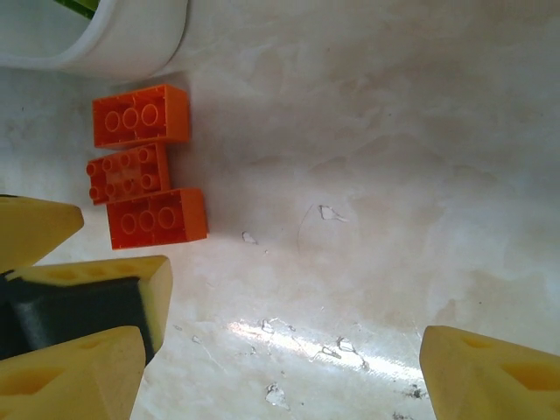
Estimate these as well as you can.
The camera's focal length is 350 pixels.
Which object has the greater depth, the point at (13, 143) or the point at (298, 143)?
Farther: the point at (13, 143)

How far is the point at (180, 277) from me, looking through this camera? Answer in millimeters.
Roughly 231 millimetres.

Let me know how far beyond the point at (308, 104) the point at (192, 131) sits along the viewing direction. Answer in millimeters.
It's 33 millimetres farther away.

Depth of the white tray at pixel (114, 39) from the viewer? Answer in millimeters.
Roughly 173 millimetres.

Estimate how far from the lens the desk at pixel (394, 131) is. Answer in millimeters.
It's about 171 millimetres away.

